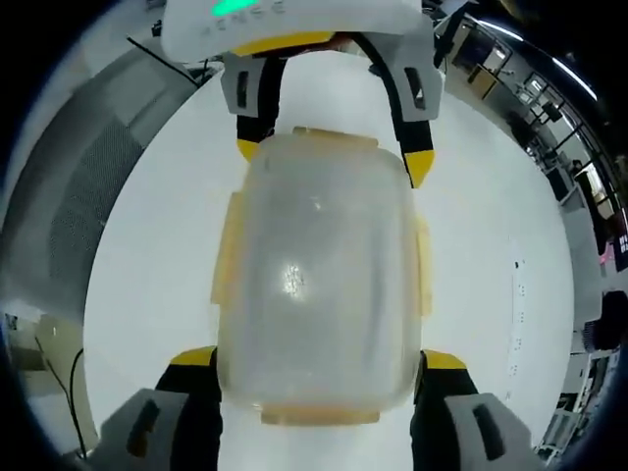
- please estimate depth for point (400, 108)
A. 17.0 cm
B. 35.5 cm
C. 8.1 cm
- C
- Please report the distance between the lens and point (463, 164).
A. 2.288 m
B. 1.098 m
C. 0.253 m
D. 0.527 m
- C
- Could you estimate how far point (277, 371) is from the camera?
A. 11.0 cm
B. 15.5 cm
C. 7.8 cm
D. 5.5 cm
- C
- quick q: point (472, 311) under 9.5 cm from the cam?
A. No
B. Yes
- A
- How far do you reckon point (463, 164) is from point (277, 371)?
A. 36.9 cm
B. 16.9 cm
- A
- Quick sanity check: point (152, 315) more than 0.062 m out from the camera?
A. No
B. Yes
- B
